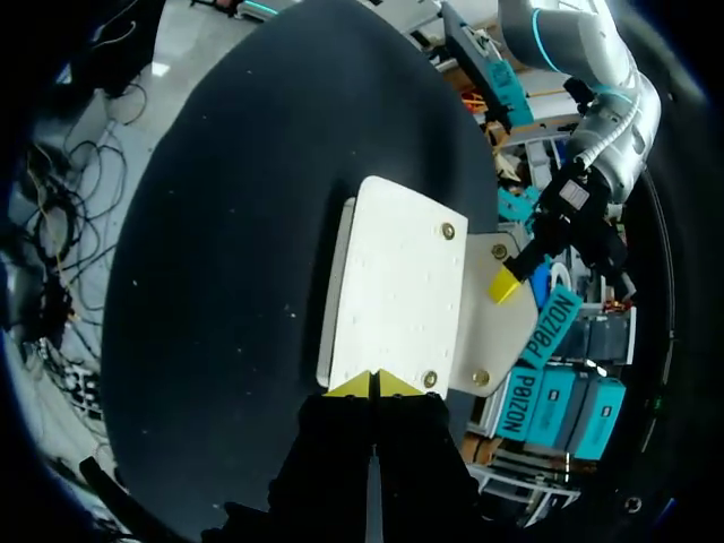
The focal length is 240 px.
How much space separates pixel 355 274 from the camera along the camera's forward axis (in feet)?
0.604

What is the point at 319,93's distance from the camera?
211mm

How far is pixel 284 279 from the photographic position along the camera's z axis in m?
0.201

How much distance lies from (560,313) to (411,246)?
93.2 cm

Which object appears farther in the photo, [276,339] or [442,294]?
[442,294]

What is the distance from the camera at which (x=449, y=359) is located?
0.744ft

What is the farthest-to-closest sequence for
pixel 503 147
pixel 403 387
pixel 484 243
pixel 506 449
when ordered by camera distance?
1. pixel 503 147
2. pixel 506 449
3. pixel 484 243
4. pixel 403 387

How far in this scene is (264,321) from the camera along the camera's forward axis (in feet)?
0.612

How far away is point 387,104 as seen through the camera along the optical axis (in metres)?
0.290

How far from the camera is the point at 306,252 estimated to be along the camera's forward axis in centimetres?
21.5

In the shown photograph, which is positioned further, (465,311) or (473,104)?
(473,104)

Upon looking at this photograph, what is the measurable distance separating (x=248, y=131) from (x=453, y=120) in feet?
1.546

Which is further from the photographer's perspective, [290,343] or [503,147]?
[503,147]

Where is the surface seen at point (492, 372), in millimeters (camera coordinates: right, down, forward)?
(132, 102, 233)

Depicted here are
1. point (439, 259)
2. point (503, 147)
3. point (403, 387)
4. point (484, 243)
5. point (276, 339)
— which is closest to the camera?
point (403, 387)

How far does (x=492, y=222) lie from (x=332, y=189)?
1.669 feet

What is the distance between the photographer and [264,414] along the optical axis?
180 mm

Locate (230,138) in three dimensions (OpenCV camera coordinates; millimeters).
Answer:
(-126, -125, 154)

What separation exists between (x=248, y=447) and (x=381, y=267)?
0.212m

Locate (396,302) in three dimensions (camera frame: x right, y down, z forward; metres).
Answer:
(0.018, 0.018, 0.199)

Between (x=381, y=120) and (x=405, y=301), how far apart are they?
10.09 inches

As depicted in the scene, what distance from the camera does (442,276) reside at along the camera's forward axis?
0.221 m

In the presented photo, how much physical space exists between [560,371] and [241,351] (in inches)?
43.49
